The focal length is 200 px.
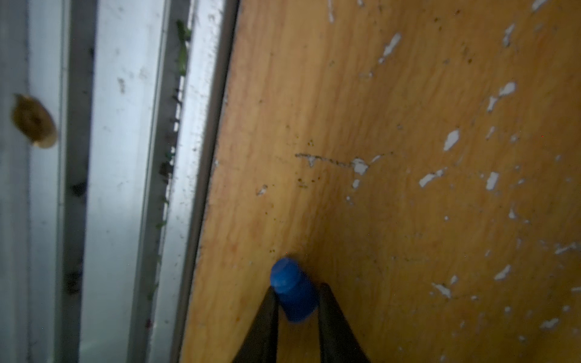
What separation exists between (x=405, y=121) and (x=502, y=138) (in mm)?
47

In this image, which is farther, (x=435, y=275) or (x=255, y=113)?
(x=435, y=275)

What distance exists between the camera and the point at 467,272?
10.4 centimetres

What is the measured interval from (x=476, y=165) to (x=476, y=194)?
13 millimetres

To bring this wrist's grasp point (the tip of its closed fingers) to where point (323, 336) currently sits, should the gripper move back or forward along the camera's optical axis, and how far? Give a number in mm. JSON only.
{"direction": "back", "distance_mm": 25}

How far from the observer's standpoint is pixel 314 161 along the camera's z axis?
0.087 meters

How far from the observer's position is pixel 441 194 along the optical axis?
0.094 meters

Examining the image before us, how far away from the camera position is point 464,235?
0.100 metres

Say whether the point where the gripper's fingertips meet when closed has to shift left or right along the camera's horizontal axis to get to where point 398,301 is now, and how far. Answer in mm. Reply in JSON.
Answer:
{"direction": "right", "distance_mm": 53}

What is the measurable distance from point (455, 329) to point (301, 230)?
10.3 centimetres

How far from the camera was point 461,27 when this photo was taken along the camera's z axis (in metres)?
0.080

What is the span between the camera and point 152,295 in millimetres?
97

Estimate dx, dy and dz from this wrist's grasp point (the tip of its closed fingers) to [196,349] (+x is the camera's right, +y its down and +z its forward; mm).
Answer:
(-49, 28, 6)

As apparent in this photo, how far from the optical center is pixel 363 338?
0.351 ft

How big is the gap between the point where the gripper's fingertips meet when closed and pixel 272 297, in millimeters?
14

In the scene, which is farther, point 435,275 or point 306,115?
point 435,275

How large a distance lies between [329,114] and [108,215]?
0.098 metres

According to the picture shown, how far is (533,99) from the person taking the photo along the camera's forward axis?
3.49 inches

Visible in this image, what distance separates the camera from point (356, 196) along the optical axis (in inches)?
3.58

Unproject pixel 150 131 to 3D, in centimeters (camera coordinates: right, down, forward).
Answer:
(-5.5, -1.7, 7.8)

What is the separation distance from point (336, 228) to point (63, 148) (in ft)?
0.371

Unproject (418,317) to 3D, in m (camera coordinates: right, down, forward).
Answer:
(0.066, 0.068, 0.107)

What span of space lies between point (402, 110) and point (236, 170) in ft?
0.240

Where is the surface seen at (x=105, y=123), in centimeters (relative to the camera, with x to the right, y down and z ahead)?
(-7.1, -2.0, 7.6)
